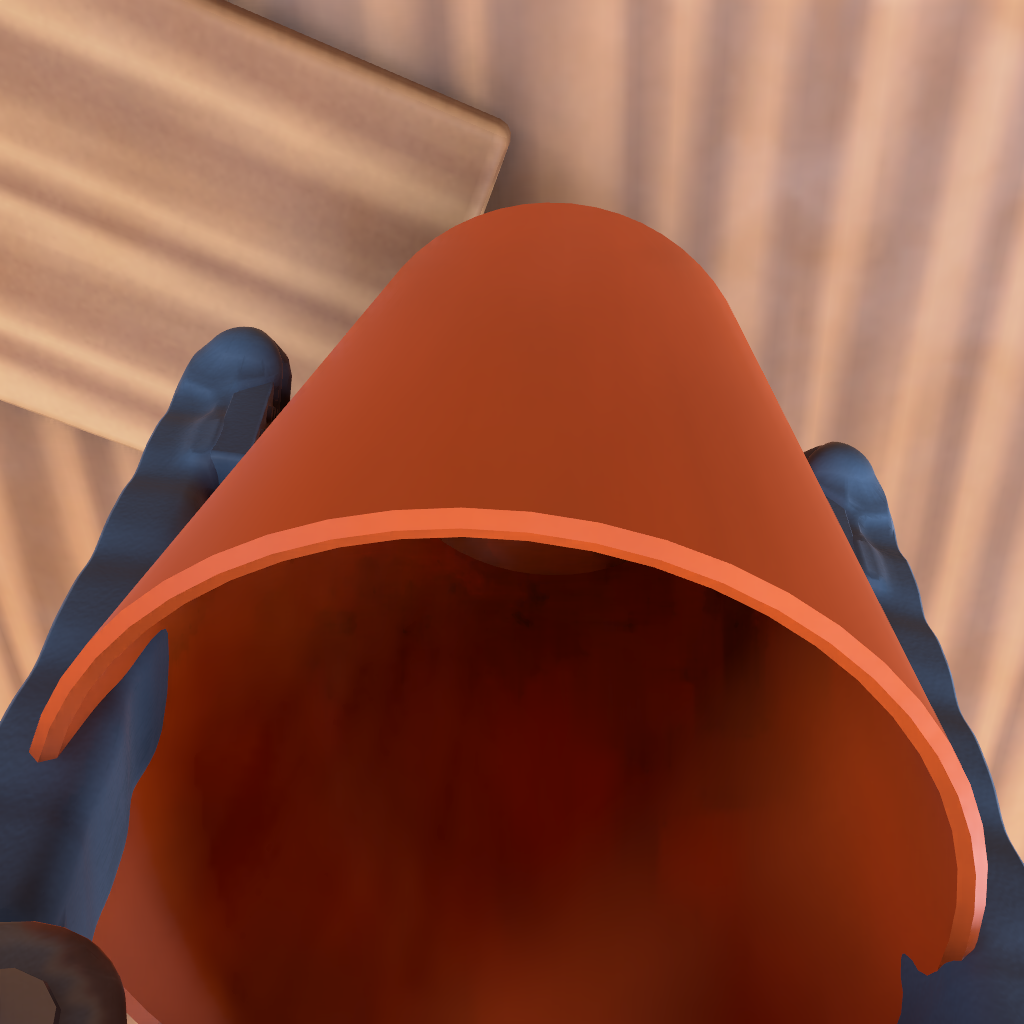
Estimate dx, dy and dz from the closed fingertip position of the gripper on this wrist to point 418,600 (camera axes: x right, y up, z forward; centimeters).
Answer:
(-2.3, -2.6, 1.8)

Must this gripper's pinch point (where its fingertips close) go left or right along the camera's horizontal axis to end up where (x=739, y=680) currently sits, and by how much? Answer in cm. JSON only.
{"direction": "right", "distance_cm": 3.4}

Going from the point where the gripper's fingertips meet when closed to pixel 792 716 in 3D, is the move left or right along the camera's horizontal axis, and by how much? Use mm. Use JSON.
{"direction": "right", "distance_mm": 37}

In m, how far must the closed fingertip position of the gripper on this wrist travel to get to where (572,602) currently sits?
0.043

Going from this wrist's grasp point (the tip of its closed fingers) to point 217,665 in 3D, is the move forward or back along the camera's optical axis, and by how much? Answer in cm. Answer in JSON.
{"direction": "back", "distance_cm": 4.5}

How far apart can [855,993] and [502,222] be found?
130mm

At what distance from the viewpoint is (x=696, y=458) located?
0.284 feet

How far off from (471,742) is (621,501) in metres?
0.107

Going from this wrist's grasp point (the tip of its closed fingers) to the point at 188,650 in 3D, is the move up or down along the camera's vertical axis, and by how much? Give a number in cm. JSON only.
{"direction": "down", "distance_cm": 2.6}

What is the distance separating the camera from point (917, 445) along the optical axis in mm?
268

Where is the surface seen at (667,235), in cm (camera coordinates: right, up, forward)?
(4.0, 7.2, 24.5)

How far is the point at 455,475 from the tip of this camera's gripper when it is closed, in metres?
0.102

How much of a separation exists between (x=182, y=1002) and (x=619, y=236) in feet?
0.428

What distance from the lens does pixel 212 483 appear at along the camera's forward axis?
136 mm

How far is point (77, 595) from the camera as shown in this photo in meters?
0.106

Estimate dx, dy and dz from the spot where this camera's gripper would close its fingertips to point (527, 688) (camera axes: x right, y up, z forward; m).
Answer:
(-0.001, -0.043, 0.008)

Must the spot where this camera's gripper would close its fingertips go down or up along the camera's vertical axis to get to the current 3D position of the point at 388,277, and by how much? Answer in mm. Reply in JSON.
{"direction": "up", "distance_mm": 51}

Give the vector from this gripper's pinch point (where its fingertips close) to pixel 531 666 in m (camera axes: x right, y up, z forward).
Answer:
(0.000, -0.039, 0.013)

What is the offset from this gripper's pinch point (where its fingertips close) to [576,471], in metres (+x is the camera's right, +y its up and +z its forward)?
(0.001, -0.005, -0.100)

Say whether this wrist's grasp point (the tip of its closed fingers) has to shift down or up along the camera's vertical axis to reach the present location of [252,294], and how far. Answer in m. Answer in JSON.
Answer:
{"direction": "up", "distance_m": 0.048}
